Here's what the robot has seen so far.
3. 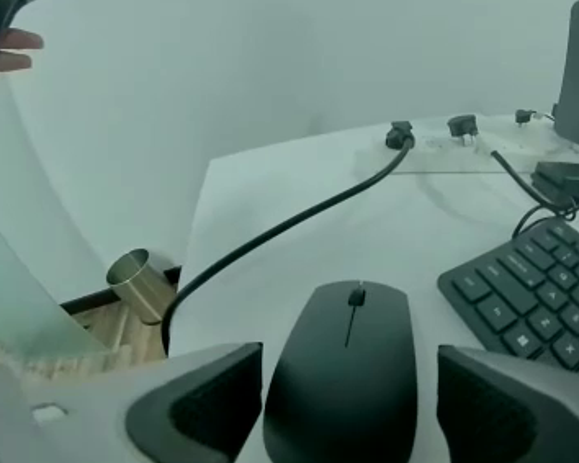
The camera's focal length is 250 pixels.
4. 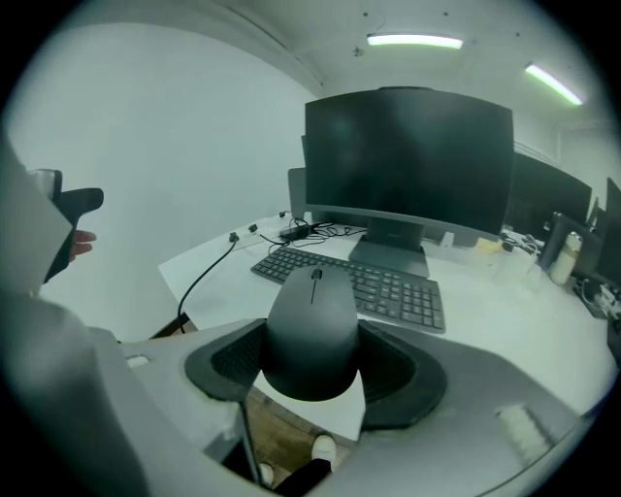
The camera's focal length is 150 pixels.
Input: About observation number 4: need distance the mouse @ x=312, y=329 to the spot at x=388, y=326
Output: Around 0.051 meters.
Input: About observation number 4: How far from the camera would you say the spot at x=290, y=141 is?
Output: I'd estimate 1.725 meters.
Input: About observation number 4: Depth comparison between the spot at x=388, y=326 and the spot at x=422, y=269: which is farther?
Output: The spot at x=422, y=269 is further away.
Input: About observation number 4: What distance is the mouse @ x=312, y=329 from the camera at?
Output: The depth is 0.090 meters.
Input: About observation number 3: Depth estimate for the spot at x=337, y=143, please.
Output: Close to 0.391 meters.
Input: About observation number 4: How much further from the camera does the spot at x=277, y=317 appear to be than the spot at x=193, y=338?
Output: 0.041 meters more distance.
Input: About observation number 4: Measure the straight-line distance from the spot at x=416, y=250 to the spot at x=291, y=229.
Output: They're about 0.426 meters apart.
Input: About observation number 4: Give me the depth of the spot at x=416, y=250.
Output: 0.389 meters or so.
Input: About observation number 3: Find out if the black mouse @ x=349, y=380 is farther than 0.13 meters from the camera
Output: No
